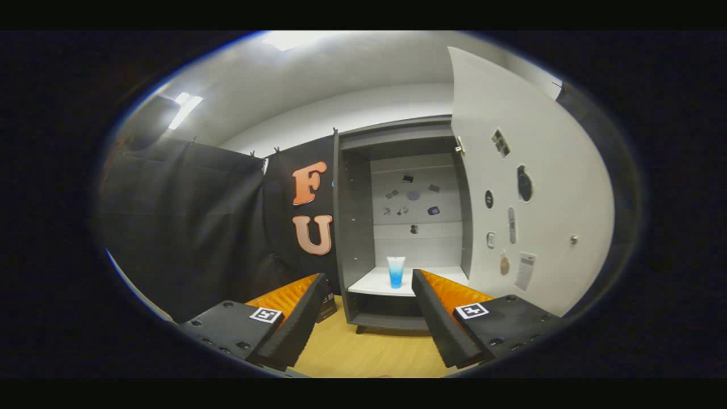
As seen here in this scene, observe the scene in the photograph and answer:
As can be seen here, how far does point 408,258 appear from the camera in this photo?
81.4 cm

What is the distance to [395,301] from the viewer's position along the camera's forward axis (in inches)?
28.33

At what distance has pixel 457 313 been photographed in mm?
73

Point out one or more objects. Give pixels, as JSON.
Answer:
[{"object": "light wood floor", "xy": [364, 352]}, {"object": "white shelf", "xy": [374, 282]}, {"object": "cabinet", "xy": [353, 228]}, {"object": "blue tube", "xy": [395, 271]}, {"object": "booth wall", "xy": [187, 215]}]

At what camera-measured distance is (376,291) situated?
0.57 metres

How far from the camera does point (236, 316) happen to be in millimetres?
60

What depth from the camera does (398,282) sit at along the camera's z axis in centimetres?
58.6

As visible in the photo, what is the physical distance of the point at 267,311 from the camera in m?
0.07
